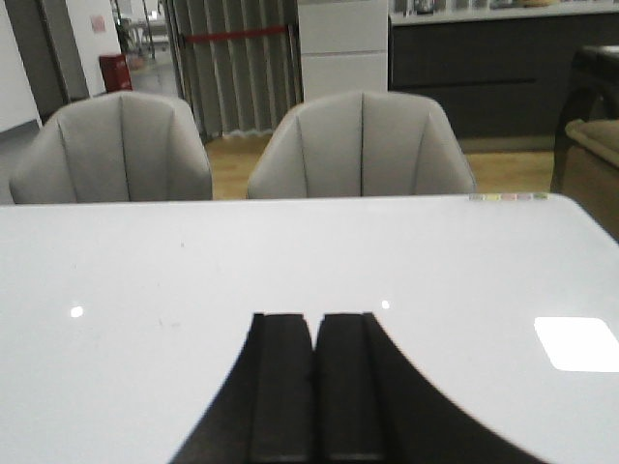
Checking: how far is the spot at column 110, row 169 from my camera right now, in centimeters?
123.0 centimeters or so.

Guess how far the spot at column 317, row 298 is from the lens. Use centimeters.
62.8 centimeters or so.

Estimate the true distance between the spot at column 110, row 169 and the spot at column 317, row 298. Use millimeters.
I'd say 828 millimeters.

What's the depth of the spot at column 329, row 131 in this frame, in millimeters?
It's roughly 1046 millimeters from the lens.

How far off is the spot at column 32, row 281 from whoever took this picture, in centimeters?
It's 70.7 centimeters away.

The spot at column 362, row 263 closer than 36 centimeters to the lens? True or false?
False

